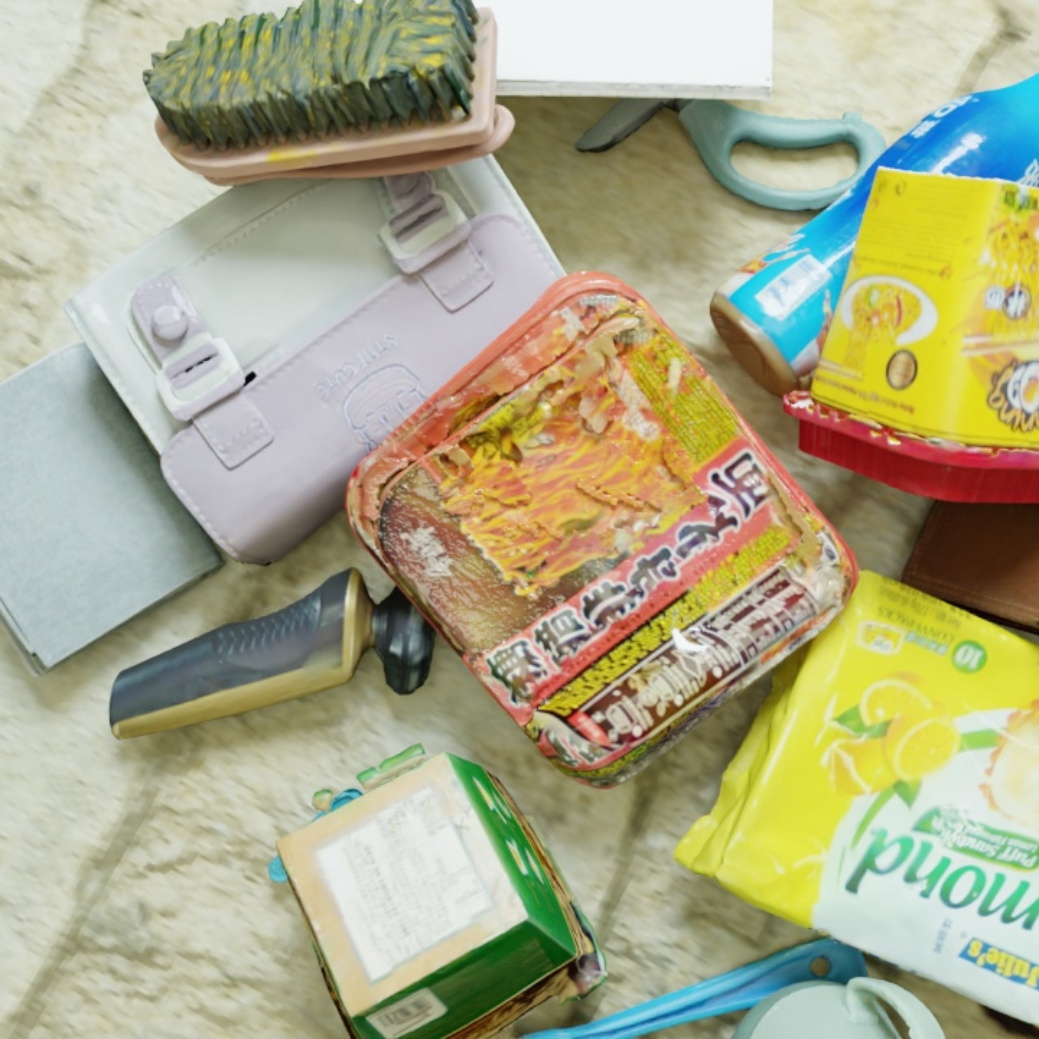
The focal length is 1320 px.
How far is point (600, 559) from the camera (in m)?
0.550
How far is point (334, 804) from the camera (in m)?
0.619
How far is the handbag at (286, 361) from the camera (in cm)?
60.8
